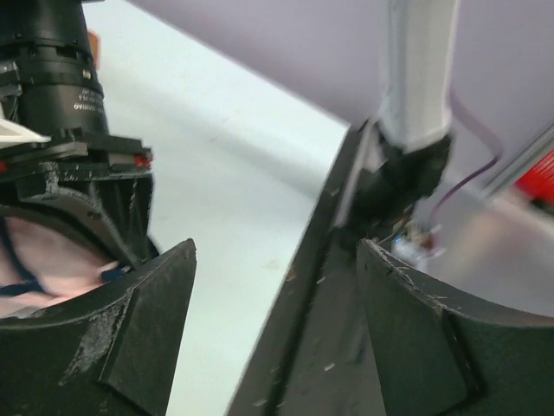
How far off is the underwear seen at (52, 264) from whoever took this picture?
=> approximately 9.9 in
Does reaching the underwear seen at (52, 264) mean moving the hand left or right?
=> left
